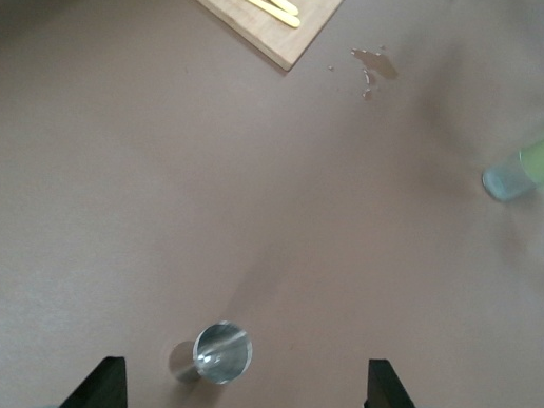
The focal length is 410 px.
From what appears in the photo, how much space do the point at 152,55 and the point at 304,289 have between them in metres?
0.373

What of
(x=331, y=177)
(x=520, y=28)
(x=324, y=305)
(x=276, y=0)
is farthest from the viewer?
(x=520, y=28)

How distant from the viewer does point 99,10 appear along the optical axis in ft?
1.800

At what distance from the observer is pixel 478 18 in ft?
3.366

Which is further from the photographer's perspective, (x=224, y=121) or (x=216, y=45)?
(x=216, y=45)

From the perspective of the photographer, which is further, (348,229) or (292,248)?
(348,229)

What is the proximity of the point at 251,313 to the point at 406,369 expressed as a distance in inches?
9.07

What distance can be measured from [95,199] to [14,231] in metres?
0.083

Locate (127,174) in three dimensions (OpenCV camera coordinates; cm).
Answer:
(-16.9, -3.4, 47.7)

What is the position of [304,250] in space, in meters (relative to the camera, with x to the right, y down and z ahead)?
(0.043, 0.062, 0.540)

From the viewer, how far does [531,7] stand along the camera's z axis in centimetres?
120.9

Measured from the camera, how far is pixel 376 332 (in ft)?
1.766

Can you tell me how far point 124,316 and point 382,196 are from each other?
41.2 centimetres

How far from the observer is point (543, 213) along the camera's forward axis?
0.816m

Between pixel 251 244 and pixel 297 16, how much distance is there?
16.31 inches

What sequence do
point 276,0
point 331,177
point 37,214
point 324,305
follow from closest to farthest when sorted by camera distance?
1. point 37,214
2. point 324,305
3. point 331,177
4. point 276,0

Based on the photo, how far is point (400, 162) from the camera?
68.8cm

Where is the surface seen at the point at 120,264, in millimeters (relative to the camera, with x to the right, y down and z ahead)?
(-161, 64, 435)

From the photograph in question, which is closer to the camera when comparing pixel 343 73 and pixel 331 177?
pixel 331 177

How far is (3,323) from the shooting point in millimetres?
371

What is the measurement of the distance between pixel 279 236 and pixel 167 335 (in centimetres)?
18.7

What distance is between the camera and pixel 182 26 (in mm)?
599

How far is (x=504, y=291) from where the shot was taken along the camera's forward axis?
0.674 metres
